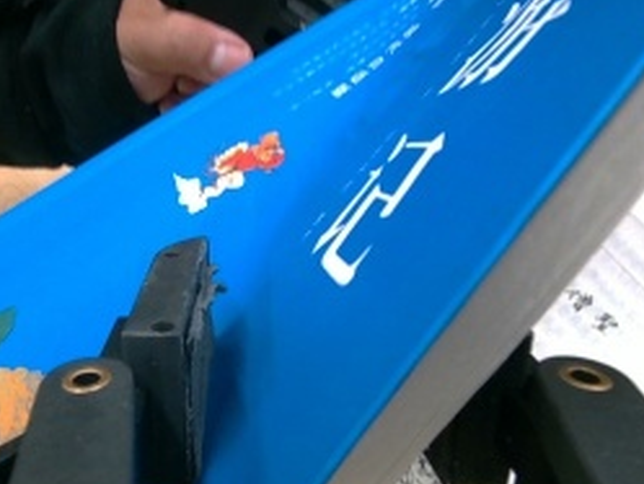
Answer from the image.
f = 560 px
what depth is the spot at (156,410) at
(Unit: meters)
0.072 meters

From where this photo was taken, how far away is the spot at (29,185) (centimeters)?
40.2 centimeters

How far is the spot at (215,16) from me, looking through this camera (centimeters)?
21.7 centimeters

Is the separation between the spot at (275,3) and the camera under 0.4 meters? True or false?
true

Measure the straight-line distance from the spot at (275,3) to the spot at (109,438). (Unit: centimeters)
18.7 centimeters

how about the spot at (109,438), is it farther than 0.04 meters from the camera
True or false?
true

